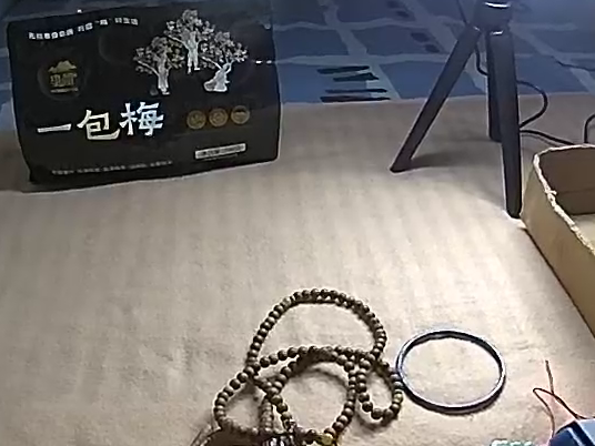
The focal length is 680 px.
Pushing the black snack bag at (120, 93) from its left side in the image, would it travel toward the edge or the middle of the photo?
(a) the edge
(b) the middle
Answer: b
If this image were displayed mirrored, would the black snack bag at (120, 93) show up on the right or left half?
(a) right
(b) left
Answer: a
